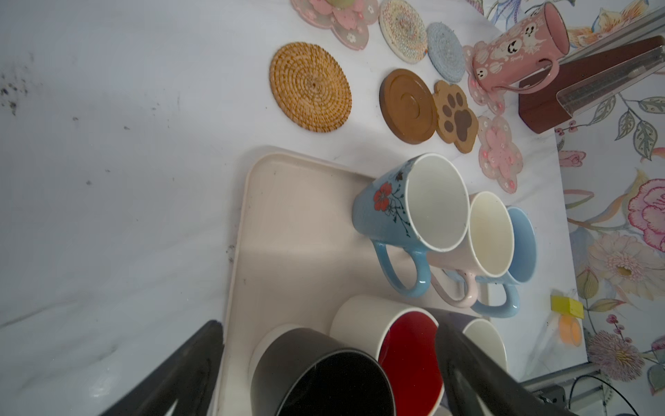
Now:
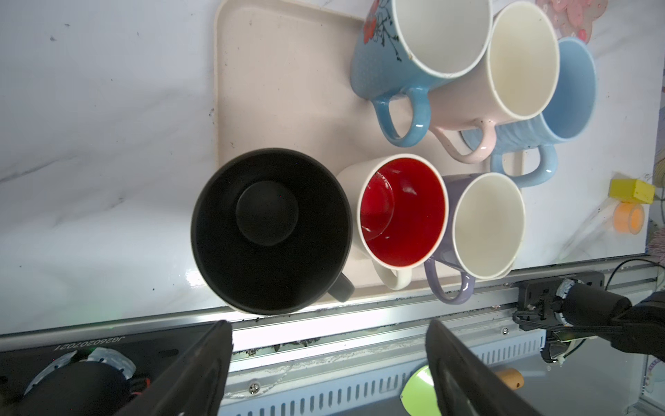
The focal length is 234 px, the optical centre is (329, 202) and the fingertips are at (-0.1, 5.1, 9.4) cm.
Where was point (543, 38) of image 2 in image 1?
[501, 215]
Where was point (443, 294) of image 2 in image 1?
out of view
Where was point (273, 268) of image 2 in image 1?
out of view
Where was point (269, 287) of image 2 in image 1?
out of view
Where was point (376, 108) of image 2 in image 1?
[376, 248]
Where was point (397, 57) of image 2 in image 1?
[406, 233]
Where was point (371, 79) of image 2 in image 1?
[377, 232]
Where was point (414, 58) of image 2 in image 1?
[421, 239]
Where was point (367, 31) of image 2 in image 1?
[379, 203]
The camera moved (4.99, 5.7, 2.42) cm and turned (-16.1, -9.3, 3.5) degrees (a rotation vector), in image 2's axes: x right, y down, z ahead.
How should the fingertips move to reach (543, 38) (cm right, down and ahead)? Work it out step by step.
Same point in image 1: (501, 215)
Lens distortion: small, but non-square pixels can throw off triangulation
Depth by eye: about 19.1 cm
Right of the camera: about 17.6 cm
Down from the camera: about -12.5 cm
Offset = (right, down, depth) - fingertips = (17.6, -12.5, 19.1) - (-0.1, 5.1, 9.4) = (17.7, -17.6, 9.7) cm
Between the fingers? no
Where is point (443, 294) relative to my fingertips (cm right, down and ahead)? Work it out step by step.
Same point in image 1: out of view, so can't triangulate
Depth by eye: about 24.1 cm
Right of the camera: about 11.8 cm
Down from the camera: about 8.9 cm
Offset = (right, down, depth) - fingertips = (11.8, 8.9, 24.1) - (-0.1, 5.1, 9.4) = (11.9, 3.8, 14.7) cm
Between the fingers? no
